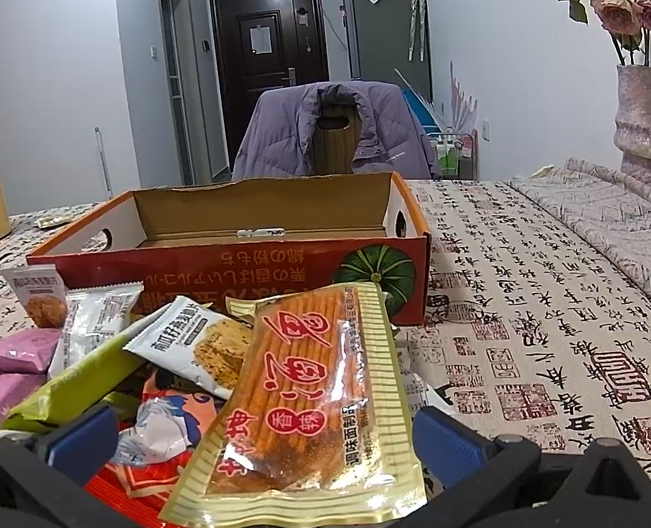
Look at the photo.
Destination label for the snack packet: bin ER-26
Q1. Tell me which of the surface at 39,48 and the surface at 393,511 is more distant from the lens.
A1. The surface at 39,48, it's more distant.

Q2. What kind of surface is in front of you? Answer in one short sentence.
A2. It is a table covered with a patterned cream cloth.

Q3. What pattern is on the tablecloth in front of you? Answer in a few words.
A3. Black calligraphy and red seal-like marks

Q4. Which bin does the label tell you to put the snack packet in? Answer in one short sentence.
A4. The snack packet should go in bin ER-26.

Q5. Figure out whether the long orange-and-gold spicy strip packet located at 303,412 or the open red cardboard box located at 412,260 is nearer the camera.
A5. That would be the long orange-and-gold spicy strip packet.

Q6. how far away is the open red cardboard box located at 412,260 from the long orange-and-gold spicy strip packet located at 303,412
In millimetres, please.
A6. About 157 mm, straight-line.

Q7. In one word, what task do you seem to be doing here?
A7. Packing

